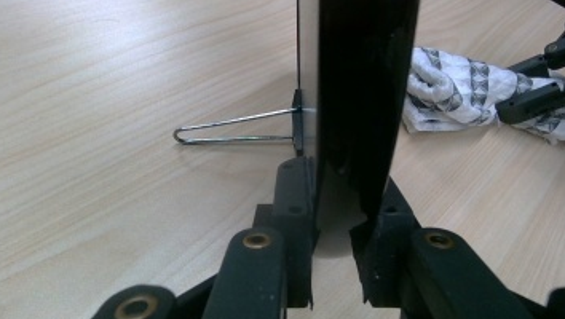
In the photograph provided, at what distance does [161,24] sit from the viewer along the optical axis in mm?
262

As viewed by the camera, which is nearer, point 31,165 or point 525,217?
point 31,165

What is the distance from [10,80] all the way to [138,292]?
214 mm

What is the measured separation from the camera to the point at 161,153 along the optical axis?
0.651ft

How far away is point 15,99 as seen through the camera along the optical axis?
20.4 centimetres

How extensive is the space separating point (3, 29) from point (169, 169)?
0.157 metres

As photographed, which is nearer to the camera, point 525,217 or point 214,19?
point 525,217

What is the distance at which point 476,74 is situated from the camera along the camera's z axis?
0.240 metres

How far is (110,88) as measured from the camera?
0.722 ft

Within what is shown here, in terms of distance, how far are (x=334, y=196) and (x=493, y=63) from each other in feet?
1.027

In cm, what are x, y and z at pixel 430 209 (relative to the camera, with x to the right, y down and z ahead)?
(8.9, 3.0, 20.5)

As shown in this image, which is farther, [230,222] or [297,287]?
[230,222]

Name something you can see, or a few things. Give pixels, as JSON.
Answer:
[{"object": "thin wire stand", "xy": [232, 126]}]

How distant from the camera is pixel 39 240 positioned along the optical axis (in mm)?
162

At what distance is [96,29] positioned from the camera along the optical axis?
0.248 metres

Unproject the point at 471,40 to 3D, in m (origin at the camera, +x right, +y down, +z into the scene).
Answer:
(0.179, -0.112, 0.321)

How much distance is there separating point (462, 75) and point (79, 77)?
0.254 meters

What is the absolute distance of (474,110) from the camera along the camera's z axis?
236mm
